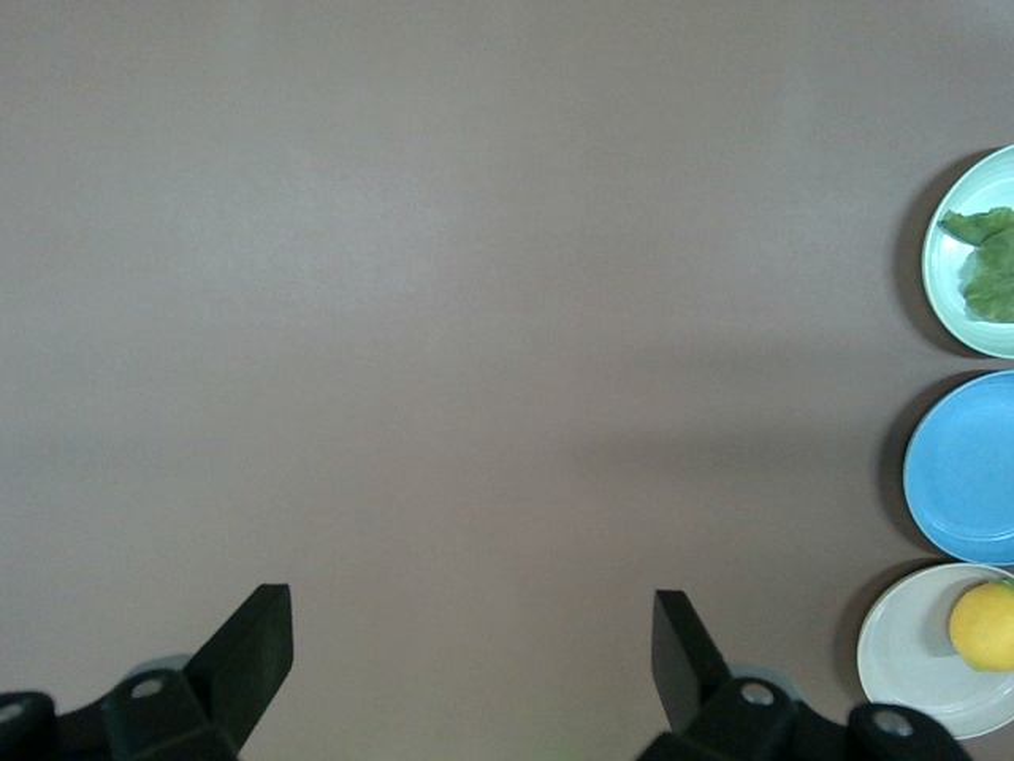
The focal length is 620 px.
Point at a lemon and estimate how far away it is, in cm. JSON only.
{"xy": [981, 623], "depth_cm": 60.0}
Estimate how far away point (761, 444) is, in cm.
61.9
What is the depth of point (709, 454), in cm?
62.1
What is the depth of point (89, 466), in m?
0.637
